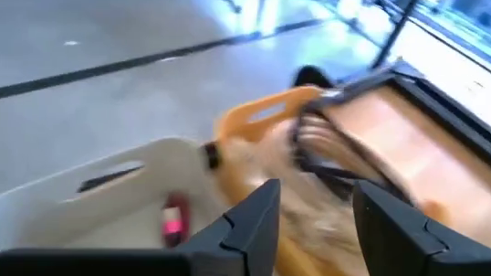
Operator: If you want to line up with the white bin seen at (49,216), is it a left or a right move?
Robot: left
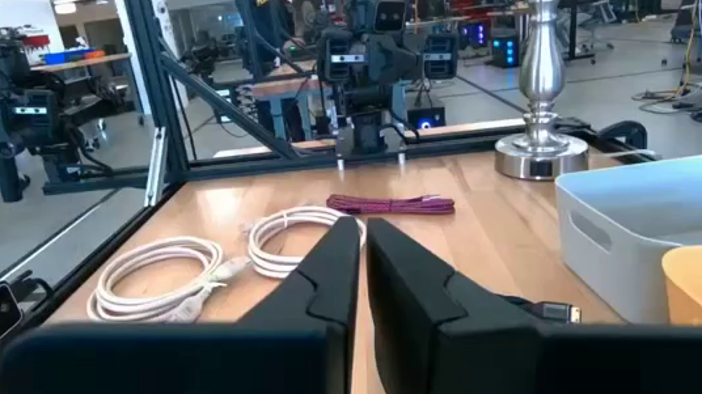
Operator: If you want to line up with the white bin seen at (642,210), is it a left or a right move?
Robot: right
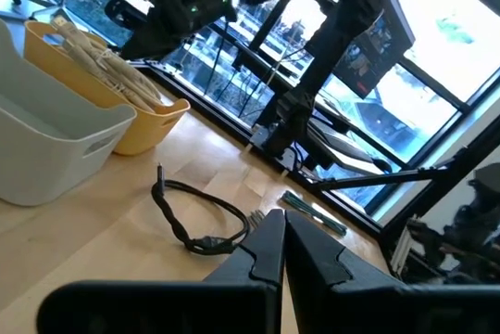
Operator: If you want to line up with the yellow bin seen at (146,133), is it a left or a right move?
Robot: left
